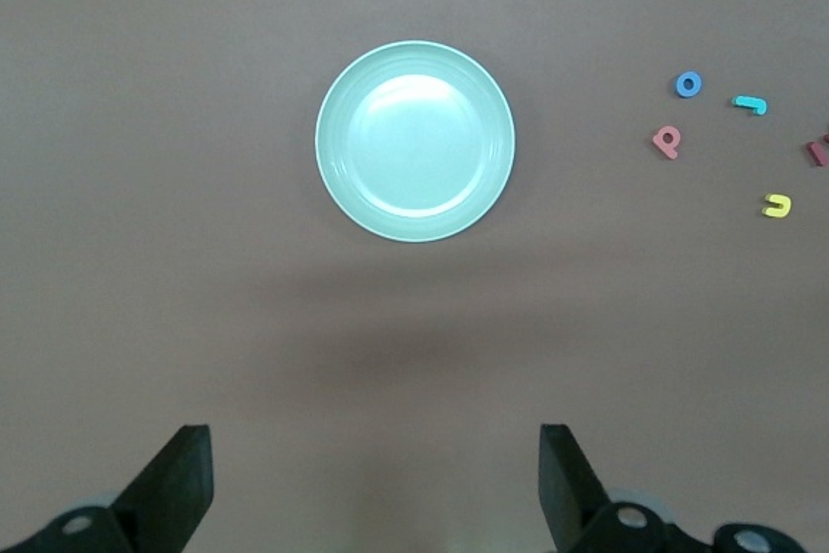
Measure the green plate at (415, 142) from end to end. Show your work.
Real size ~ 19.6 cm
Edges: (344, 70), (485, 211)
Apparent size = sqrt((485 - 344)**2 + (211 - 70)**2) = 199 px
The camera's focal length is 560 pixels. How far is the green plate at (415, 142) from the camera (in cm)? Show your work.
Depth = focal length * real size / apparent size = 560 * 19.6 / 199 = 55.2 cm
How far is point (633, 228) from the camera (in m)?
0.586
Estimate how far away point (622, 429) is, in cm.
62.3
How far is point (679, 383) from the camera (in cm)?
61.4
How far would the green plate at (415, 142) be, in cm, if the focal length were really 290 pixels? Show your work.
Depth = focal length * real size / apparent size = 290 * 19.6 / 199 = 28.6 cm
